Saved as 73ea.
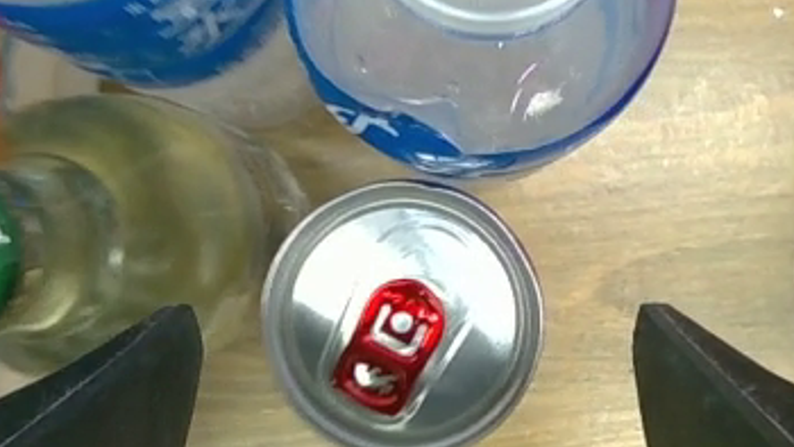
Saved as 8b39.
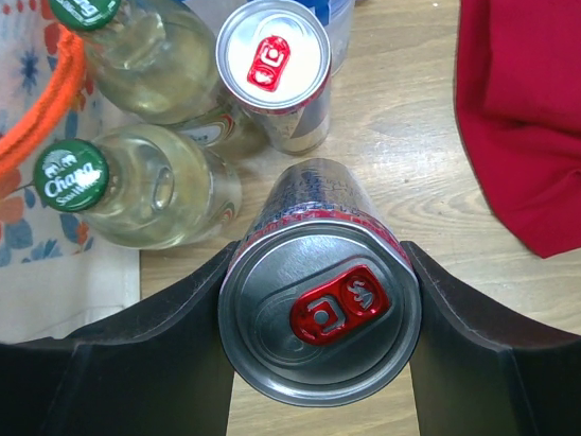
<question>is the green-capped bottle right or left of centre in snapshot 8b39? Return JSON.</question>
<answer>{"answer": "left"}</answer>
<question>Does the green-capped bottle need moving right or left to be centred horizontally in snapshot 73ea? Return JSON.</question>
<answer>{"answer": "right"}</answer>
